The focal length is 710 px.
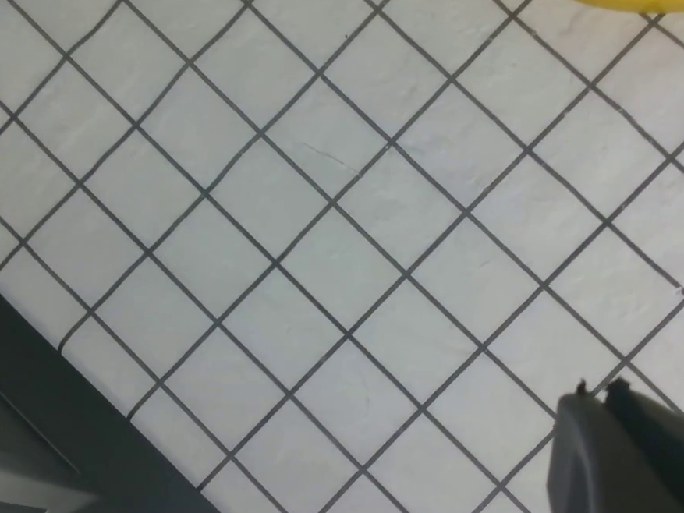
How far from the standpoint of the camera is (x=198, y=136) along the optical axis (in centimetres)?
34.4

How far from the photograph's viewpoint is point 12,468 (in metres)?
0.441

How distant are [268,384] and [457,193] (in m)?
0.126

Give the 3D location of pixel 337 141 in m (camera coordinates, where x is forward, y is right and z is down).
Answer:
(0.338, -0.002, -0.055)

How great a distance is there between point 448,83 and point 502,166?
4.6cm

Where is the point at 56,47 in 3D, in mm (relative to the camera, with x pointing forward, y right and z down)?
(352, -143, -105)

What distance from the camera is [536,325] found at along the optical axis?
32.6 centimetres

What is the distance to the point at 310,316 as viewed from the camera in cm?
33.3

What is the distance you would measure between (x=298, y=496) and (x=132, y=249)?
0.469 feet

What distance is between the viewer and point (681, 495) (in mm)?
93

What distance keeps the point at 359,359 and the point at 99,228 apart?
143mm

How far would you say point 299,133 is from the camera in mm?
340

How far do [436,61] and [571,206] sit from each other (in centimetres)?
9.2

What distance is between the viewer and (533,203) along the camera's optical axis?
32.9cm

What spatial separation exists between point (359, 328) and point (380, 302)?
1.5 centimetres

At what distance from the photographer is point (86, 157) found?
13.68 inches

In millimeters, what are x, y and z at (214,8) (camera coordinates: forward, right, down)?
(347, -63, -122)

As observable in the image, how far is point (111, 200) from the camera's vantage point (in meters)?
0.345
